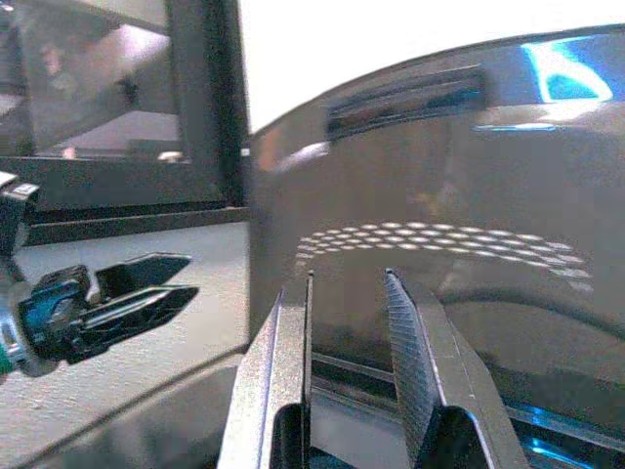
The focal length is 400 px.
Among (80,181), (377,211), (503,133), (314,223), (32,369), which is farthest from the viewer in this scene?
(80,181)

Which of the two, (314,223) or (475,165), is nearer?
(475,165)

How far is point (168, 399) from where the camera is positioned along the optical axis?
16.27 inches

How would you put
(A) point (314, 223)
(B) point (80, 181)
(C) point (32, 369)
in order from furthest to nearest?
(B) point (80, 181) → (A) point (314, 223) → (C) point (32, 369)

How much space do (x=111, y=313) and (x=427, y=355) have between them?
0.243 m

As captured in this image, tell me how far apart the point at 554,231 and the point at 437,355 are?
0.840 ft

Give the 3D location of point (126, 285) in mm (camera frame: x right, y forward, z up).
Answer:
(-153, 322, -46)

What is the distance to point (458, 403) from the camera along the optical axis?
0.217 feet

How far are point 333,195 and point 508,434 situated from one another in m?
0.359

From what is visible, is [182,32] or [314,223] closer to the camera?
[314,223]

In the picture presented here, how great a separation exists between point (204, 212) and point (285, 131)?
26.4 centimetres

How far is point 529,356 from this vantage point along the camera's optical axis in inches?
11.62

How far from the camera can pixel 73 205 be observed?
1.712 ft

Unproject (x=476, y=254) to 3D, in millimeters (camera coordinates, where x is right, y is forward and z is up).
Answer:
(132, 320, -20)

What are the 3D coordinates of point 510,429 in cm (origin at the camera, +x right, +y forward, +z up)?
(3.2, 6.3, -3.2)

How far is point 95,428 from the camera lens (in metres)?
0.372

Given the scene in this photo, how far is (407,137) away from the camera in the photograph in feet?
1.154

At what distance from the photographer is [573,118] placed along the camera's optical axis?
27.2 cm

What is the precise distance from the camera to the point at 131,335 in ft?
0.891

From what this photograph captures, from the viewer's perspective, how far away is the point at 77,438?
0.362 meters

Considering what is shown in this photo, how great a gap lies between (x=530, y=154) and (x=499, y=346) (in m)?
0.148

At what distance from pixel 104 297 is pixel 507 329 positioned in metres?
0.311

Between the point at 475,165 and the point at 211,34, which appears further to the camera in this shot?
the point at 211,34
